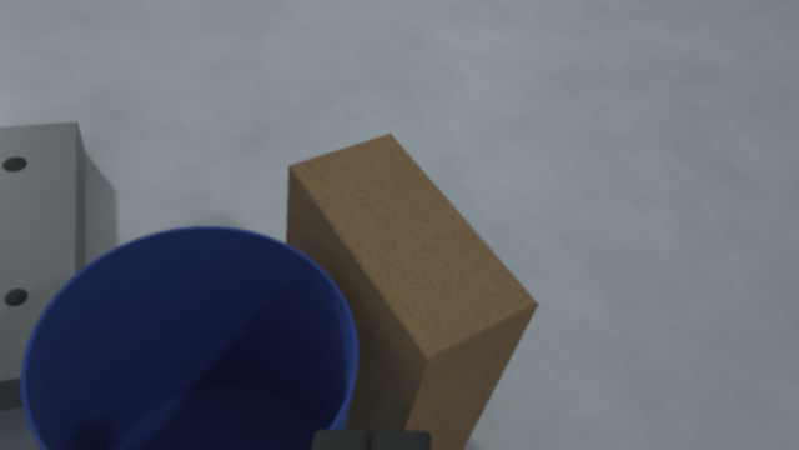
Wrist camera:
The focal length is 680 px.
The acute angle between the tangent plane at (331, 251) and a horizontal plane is 90°.
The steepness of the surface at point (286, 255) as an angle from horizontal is 89°.
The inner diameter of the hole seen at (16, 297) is 0.4 in.
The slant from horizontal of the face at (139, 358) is 89°.
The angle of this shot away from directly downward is 42°.
